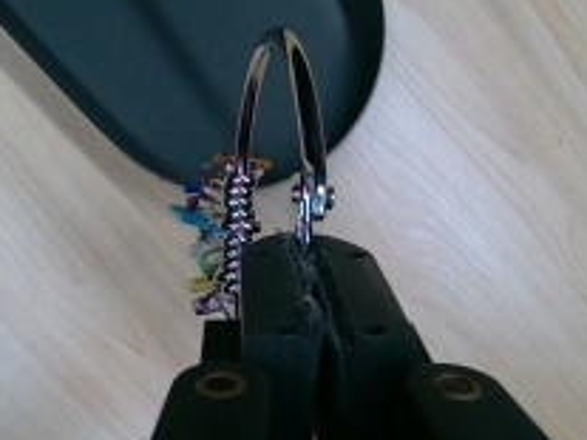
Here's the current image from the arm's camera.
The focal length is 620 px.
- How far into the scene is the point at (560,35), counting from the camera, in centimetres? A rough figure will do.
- approx. 36 centimetres
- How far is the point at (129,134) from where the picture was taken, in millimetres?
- approx. 310 millimetres
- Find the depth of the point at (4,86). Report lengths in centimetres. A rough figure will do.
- approx. 30 centimetres
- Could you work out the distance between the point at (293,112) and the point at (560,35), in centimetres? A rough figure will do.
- approx. 16 centimetres
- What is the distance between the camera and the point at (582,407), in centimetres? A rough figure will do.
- approx. 38 centimetres
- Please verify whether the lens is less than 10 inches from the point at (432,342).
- no
